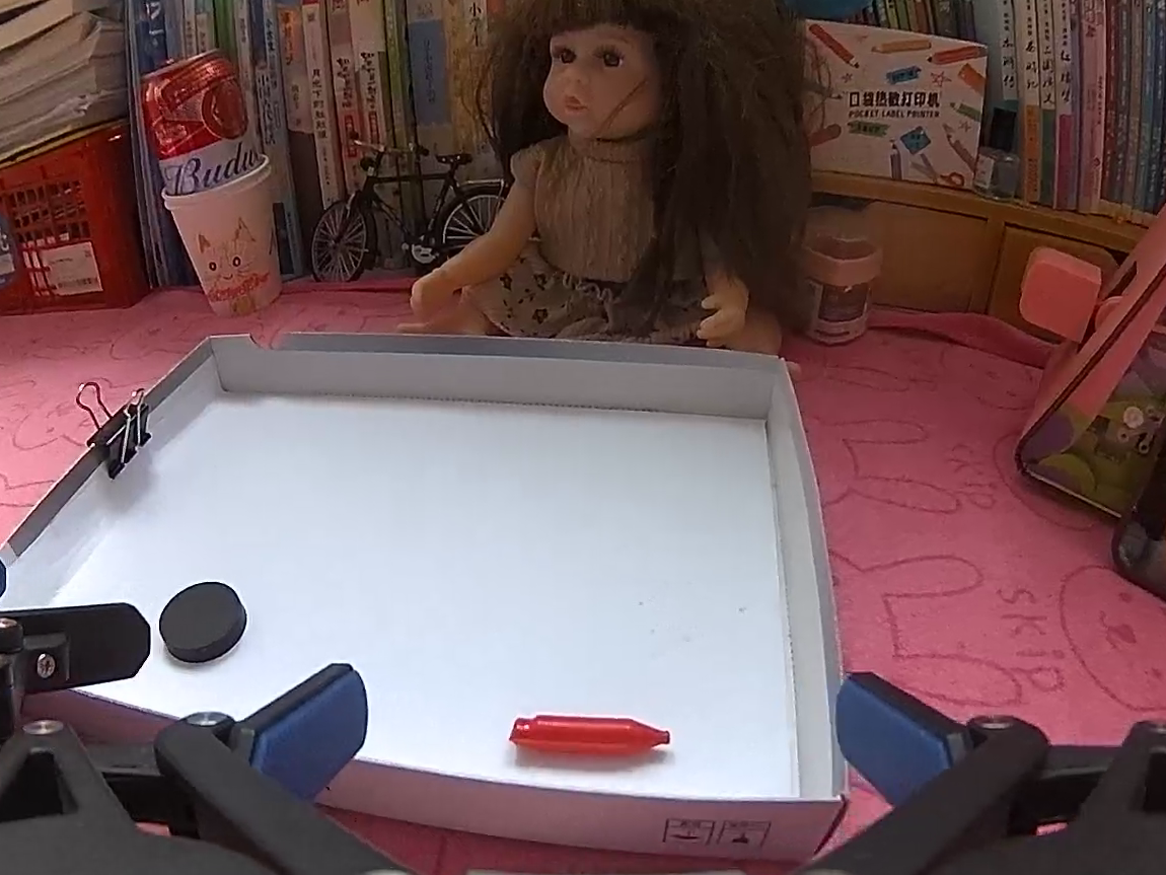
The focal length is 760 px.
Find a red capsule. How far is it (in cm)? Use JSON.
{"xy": [590, 736], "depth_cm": 21.0}
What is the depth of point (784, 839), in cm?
17.6
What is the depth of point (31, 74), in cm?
38.6
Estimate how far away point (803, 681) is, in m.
0.23
